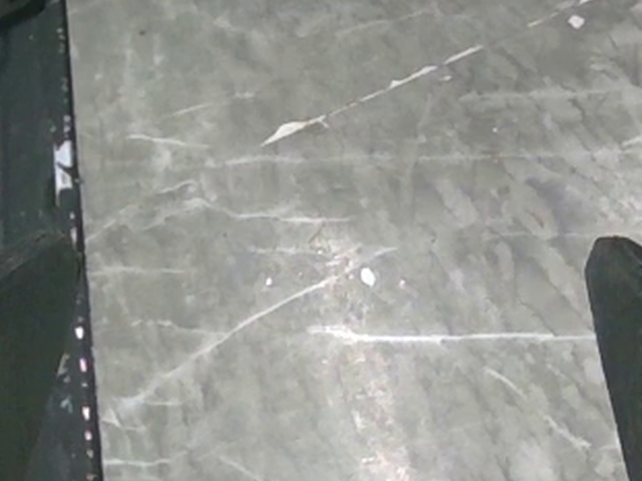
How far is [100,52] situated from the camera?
1.619ft

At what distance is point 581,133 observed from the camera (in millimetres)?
358

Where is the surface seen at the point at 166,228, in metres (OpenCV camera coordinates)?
(-0.073, -0.007, 0.428)

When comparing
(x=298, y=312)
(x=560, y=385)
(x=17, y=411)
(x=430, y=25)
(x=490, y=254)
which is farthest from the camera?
(x=430, y=25)

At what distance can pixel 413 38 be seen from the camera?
411 millimetres

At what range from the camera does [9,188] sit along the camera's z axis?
47.8 centimetres

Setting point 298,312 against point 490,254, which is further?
point 298,312

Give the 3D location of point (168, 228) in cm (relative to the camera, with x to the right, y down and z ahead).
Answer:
(-7.2, -0.7, 42.8)

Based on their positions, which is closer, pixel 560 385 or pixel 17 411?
pixel 17 411

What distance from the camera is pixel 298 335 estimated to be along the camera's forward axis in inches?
14.87

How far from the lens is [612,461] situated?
311 mm

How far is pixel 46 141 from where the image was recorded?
48.2 cm

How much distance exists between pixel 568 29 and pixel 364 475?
0.203 m

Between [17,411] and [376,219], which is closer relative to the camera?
[17,411]

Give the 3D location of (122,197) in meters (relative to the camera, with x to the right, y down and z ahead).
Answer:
(-0.097, -0.022, 0.446)

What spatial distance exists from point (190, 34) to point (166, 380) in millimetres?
185

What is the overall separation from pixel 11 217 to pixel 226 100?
0.423 ft

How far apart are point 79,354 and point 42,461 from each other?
0.048 metres

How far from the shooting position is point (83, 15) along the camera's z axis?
512 mm

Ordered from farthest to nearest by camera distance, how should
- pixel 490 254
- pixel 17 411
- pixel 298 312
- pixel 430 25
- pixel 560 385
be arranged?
pixel 430 25, pixel 298 312, pixel 490 254, pixel 560 385, pixel 17 411

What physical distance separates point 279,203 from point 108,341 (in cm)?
10.0

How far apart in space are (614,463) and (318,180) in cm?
17.1

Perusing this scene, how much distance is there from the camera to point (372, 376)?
1.173ft
